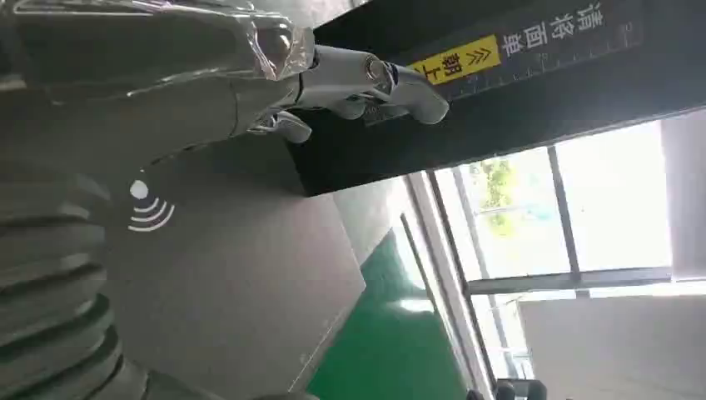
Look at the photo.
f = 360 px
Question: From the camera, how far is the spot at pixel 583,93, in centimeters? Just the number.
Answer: 25

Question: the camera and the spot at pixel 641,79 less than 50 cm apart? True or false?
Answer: True

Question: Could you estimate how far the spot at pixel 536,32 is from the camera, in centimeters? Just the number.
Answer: 25

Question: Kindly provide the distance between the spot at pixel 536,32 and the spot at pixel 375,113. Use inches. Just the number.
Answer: 5

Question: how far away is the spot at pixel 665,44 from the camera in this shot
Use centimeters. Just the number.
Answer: 22

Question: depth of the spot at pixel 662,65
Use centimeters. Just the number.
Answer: 23

